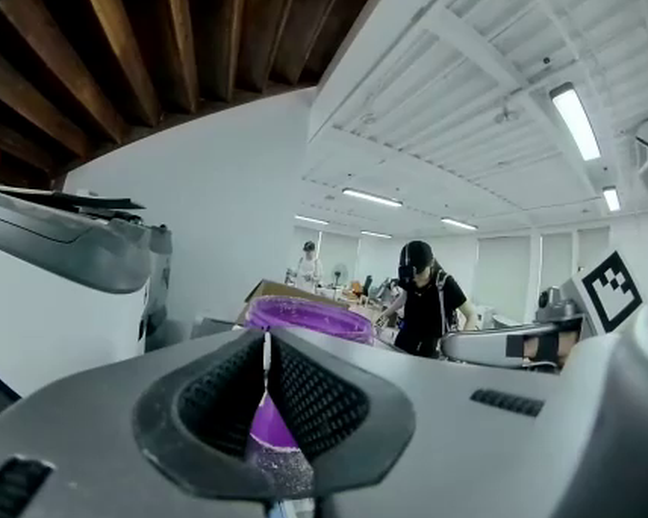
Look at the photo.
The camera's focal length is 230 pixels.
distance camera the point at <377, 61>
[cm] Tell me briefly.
Seen from the camera, the point at <377, 61> lies at a depth of 120.3 cm.
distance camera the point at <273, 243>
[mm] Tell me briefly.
The camera is separated from the point at <273, 243> by 1636 mm.
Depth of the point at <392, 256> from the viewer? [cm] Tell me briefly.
Looking through the camera, the point at <392, 256> is about 677.2 cm away.
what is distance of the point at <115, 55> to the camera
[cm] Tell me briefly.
The range from the camera to the point at <115, 55> is 44.6 cm.
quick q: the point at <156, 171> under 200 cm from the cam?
yes
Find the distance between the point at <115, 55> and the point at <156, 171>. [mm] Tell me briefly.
From the point at <115, 55> to the point at <156, 171> it is 824 mm.
